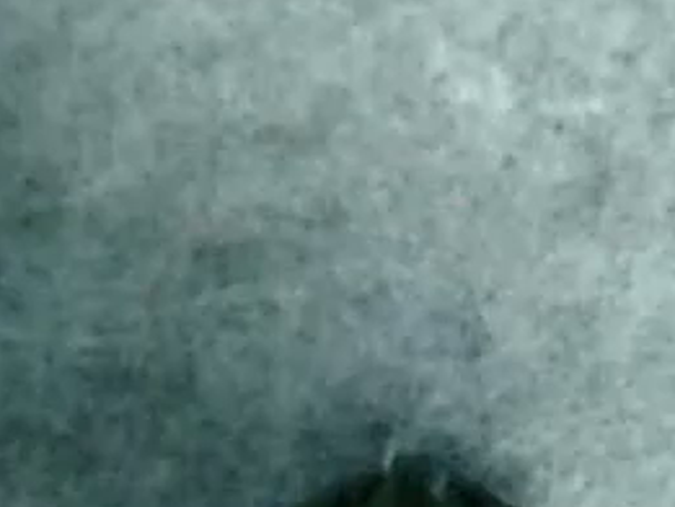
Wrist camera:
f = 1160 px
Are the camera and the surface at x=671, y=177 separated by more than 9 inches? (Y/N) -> N.
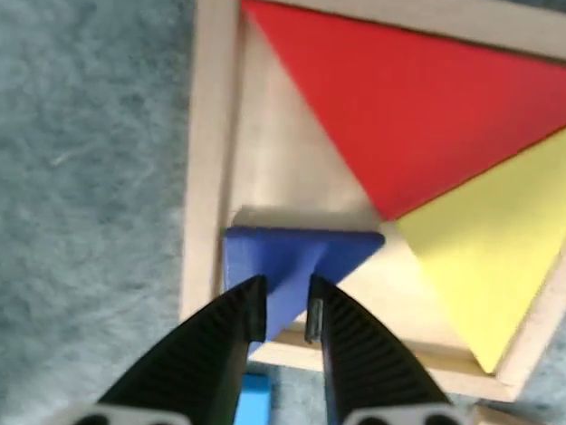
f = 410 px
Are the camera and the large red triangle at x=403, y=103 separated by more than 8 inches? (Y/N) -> N.
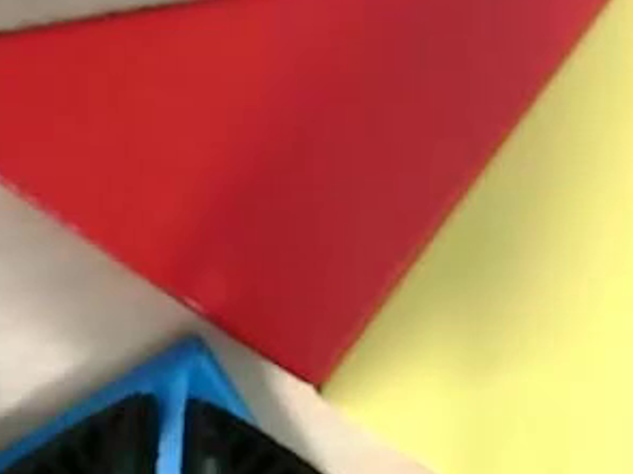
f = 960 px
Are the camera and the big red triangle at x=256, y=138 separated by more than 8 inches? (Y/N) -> N.
